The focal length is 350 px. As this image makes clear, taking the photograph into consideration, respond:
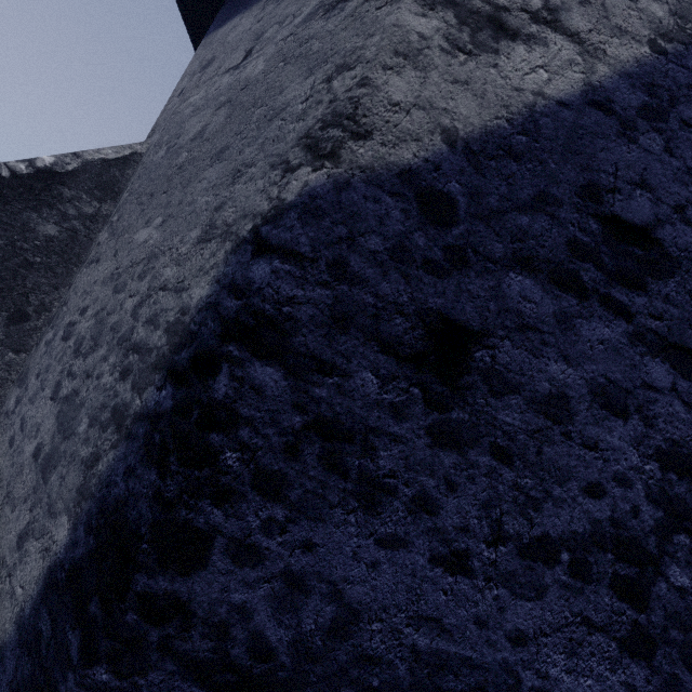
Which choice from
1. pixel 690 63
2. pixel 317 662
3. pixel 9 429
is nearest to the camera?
pixel 317 662

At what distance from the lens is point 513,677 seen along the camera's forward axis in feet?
4.67

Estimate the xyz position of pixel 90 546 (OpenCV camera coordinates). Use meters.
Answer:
(-1.17, 0.91, 1.58)

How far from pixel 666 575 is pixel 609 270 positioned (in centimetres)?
139

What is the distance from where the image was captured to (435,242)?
1633 mm

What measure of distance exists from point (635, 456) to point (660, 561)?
46 centimetres

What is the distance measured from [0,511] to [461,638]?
115 inches

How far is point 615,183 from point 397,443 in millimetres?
1707

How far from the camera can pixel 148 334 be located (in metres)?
2.03

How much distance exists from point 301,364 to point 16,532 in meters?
2.11

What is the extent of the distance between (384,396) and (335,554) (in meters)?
0.68

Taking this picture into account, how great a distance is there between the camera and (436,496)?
1.49 metres

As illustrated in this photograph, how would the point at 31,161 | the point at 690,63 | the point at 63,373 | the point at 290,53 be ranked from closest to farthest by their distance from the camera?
the point at 690,63 < the point at 290,53 < the point at 63,373 < the point at 31,161

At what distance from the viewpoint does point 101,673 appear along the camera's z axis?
1313 millimetres

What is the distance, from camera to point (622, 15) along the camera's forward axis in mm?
1879

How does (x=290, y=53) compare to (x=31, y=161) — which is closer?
(x=290, y=53)

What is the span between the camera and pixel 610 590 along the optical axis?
58.9 inches

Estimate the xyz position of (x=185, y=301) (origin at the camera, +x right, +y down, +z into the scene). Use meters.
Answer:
(-0.89, -0.25, 1.92)

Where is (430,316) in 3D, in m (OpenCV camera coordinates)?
(0.39, -0.14, 1.59)

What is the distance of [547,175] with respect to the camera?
172cm

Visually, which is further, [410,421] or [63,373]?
[63,373]

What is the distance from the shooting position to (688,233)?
5.72ft

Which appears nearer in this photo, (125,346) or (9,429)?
(125,346)
